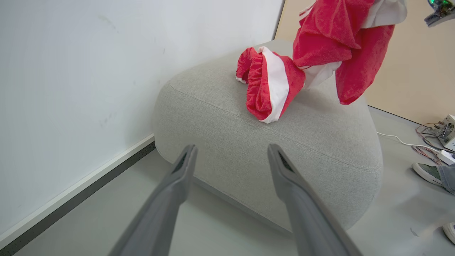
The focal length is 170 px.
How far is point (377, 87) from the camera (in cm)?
124.5
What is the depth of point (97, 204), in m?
0.486
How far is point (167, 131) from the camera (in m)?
0.449
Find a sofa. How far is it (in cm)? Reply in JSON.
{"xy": [231, 135], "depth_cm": 37.0}
